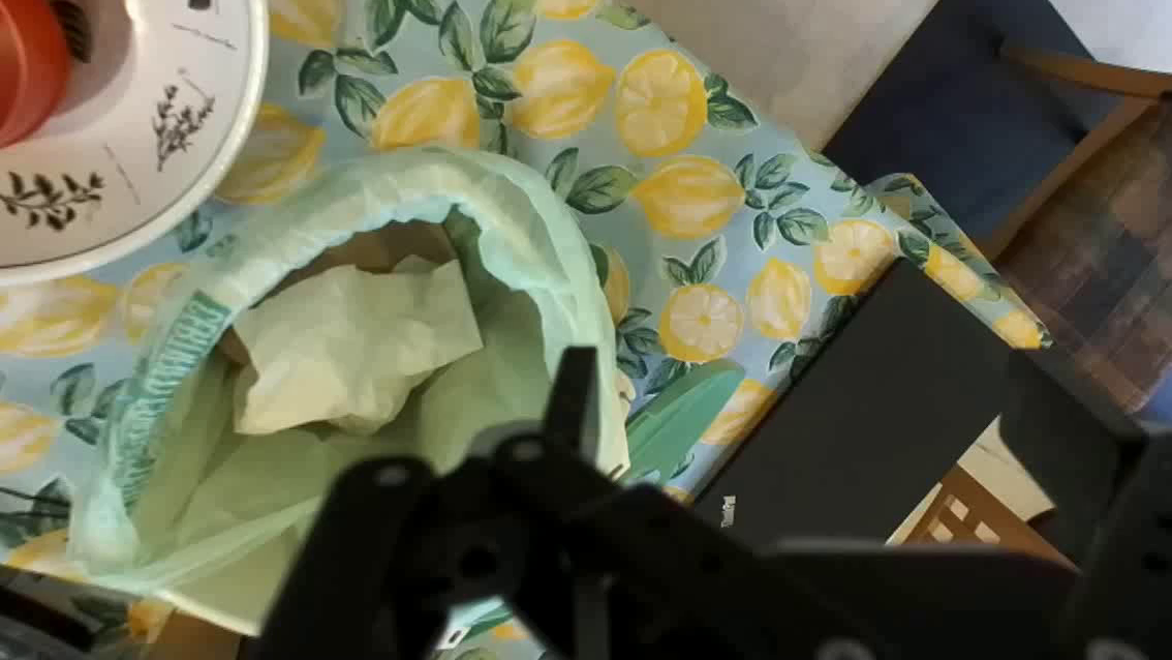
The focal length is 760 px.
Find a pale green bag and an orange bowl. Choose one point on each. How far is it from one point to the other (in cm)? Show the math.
Pale green bag: pixel (194, 506), depth ≈ 40.4 cm
Orange bowl: pixel (34, 51), depth ≈ 40.3 cm
Difference across the image ≈ 25.6 cm
Depth difference = 40.4 - 40.3 = 0.1 cm
Straight-line distance = √(difference across the image² + depth difference²) = √(25.6² + 0.1²) = 25.6 cm
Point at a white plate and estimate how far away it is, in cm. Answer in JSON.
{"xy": [117, 170], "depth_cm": 47.3}
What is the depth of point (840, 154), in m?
1.52
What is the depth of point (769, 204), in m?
0.64
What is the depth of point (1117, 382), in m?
1.29
